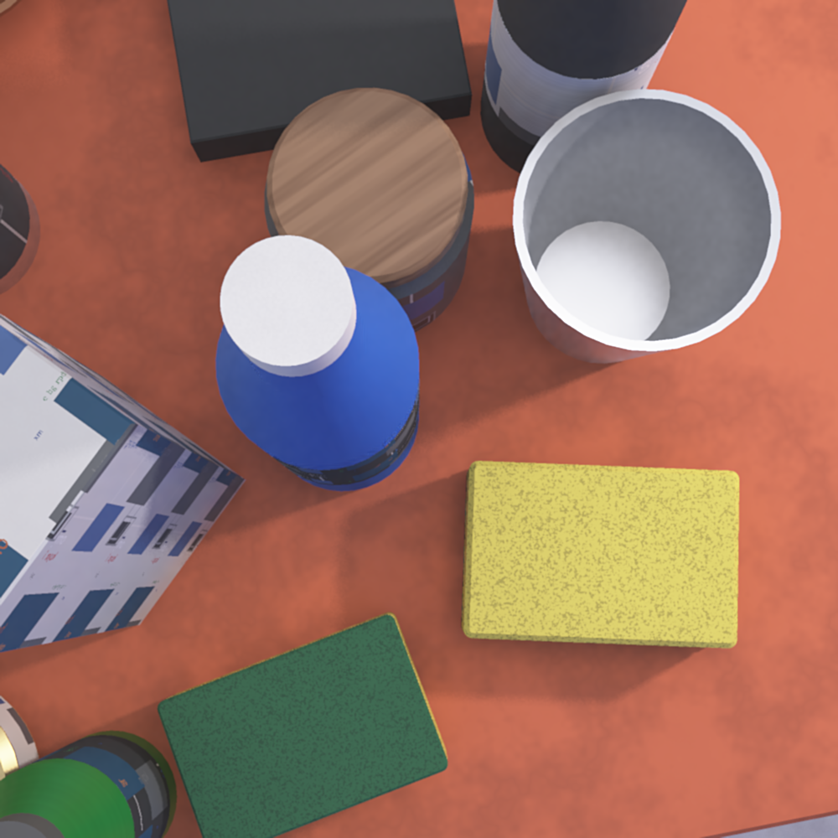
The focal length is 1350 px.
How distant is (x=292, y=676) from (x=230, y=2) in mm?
260

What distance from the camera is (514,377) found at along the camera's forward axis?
53.7cm

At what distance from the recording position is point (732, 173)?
0.45 meters

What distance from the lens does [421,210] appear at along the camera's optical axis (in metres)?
0.44

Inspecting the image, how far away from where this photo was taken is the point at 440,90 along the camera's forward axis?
20.57 inches

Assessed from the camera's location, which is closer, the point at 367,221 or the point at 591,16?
the point at 591,16

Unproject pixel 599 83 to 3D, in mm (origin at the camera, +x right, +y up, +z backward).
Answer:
(58, 108, -435)

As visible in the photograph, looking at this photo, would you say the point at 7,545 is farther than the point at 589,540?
No

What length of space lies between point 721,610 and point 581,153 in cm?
17.3

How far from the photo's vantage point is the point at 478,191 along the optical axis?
545 millimetres

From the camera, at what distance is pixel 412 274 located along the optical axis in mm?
442

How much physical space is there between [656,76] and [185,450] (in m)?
0.27

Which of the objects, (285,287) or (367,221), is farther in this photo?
(367,221)

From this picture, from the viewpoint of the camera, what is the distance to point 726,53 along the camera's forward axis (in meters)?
0.55

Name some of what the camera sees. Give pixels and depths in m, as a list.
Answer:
- bottle (318, 364): 0.313 m
- jar (377, 193): 0.441 m

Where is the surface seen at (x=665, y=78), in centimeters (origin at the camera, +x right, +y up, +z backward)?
(10.1, 13.9, -55.0)

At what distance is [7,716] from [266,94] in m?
0.26

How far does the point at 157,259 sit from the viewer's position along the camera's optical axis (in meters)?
0.54
